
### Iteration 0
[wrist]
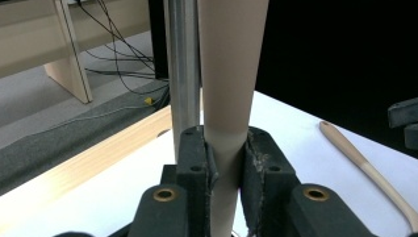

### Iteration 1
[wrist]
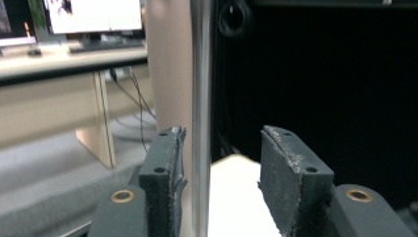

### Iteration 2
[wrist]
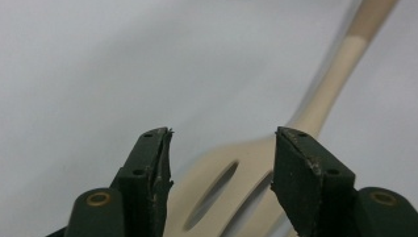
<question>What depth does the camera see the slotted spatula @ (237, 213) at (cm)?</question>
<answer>The depth is 15.7 cm.</answer>
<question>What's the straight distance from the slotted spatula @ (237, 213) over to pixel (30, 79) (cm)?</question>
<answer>Close to 14.8 cm.</answer>
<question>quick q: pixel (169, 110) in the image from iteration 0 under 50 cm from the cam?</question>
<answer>no</answer>
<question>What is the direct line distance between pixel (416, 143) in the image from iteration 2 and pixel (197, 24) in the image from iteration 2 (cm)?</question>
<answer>Looks like 16.0 cm.</answer>
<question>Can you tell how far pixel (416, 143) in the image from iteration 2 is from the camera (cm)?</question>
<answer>It's about 18.1 cm away.</answer>
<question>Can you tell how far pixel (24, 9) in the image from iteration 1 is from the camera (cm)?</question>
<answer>156.2 cm from the camera.</answer>
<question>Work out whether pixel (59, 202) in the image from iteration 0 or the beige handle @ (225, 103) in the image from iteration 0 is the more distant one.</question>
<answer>pixel (59, 202) in the image from iteration 0</answer>
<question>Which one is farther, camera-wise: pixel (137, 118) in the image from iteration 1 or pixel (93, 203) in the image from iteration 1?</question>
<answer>Pixel (137, 118) in the image from iteration 1, I'd say.</answer>
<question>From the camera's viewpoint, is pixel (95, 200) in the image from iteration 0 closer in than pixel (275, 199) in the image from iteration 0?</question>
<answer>no</answer>
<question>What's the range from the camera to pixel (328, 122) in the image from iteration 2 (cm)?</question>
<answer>18.1 cm or so.</answer>
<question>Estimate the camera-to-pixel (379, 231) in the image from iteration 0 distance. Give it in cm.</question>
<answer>The camera is 37.1 cm from pixel (379, 231) in the image from iteration 0.</answer>
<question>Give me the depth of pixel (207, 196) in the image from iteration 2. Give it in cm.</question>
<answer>Around 15.9 cm.</answer>
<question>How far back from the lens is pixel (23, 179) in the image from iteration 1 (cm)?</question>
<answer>I'd say 170.1 cm.</answer>
